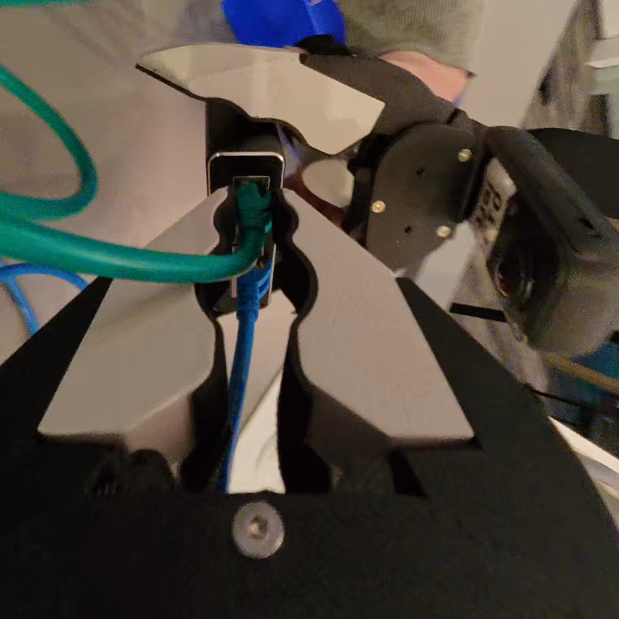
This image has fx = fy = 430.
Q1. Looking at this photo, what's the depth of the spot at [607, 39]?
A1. 4.421 m

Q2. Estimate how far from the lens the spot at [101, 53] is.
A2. 0.286 m

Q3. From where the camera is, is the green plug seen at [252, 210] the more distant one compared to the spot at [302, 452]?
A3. no

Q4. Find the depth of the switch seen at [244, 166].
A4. 0.144 m

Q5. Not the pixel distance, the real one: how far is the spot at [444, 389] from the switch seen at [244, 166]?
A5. 0.103 m

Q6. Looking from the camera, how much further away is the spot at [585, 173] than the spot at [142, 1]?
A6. 0.923 m

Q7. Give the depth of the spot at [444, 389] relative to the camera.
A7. 0.078 m

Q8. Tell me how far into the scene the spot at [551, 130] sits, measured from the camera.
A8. 1.405 m

